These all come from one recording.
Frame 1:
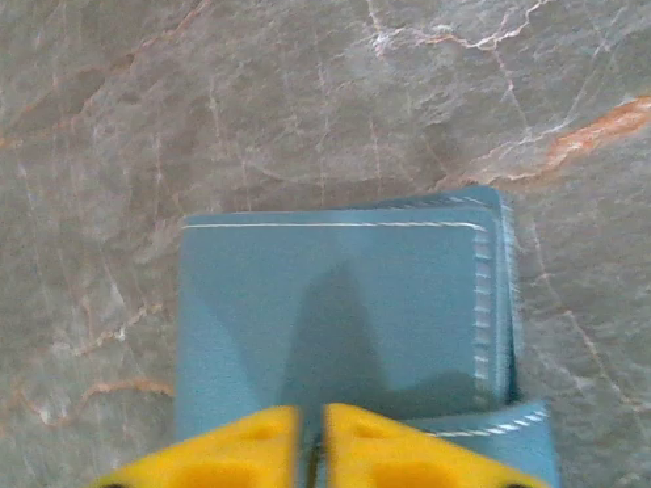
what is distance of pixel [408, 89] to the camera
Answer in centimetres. roughly 12.1 cm
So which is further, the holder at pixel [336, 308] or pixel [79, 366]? pixel [79, 366]
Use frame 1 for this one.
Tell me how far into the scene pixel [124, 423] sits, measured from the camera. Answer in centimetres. roughly 14.4 cm
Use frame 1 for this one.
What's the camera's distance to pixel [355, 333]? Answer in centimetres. roughly 9.8 cm
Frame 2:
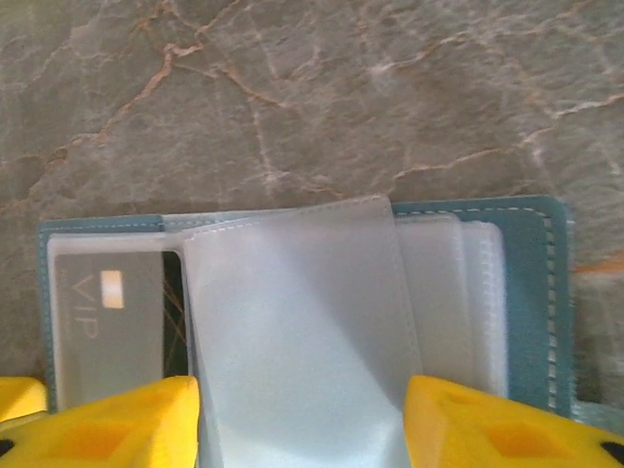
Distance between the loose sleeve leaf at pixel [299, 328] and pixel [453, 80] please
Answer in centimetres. roughly 6.5 cm
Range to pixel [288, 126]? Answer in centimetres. roughly 11.2 cm
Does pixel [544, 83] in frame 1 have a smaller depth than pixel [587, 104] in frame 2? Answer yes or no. no
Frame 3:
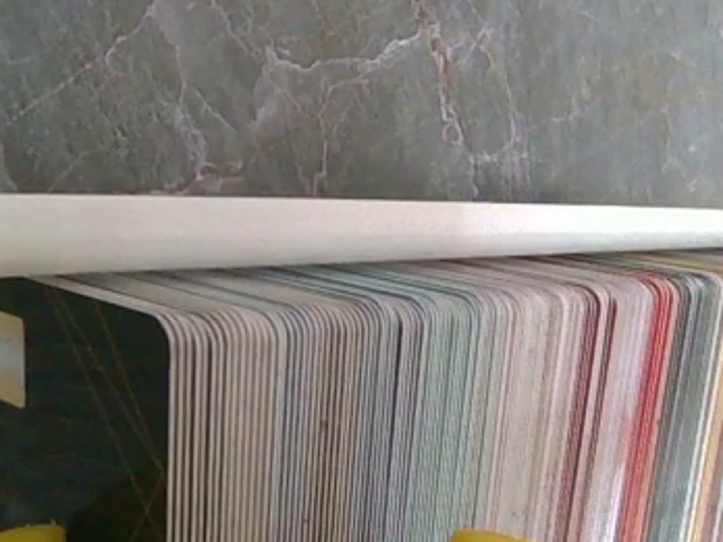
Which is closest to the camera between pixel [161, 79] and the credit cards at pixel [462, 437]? the credit cards at pixel [462, 437]
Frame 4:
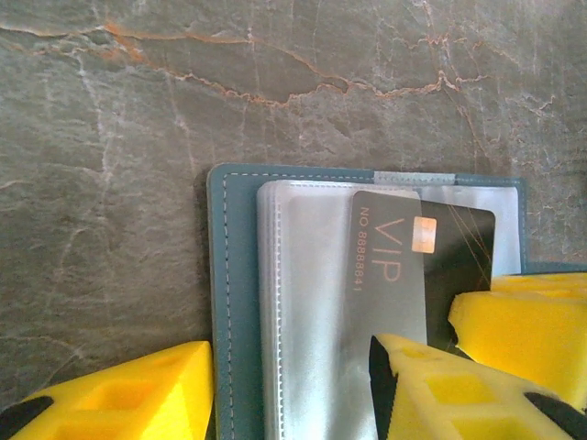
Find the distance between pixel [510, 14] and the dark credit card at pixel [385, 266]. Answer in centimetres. roughly 16.2 cm
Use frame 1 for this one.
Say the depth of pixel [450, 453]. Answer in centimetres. roughly 7.3 cm
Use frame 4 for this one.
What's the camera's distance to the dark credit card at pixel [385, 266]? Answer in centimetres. roughly 10.9 cm
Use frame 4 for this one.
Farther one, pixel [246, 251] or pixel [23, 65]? pixel [246, 251]
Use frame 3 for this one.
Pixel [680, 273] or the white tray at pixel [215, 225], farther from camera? pixel [680, 273]
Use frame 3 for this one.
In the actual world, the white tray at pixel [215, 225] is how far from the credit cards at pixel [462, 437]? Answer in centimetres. roughly 4.3 cm
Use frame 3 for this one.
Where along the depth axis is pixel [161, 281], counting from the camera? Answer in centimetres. roughly 9.2 cm
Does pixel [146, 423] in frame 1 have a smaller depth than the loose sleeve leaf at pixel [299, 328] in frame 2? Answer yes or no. no
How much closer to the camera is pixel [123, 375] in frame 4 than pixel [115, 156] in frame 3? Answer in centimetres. 5.4 cm
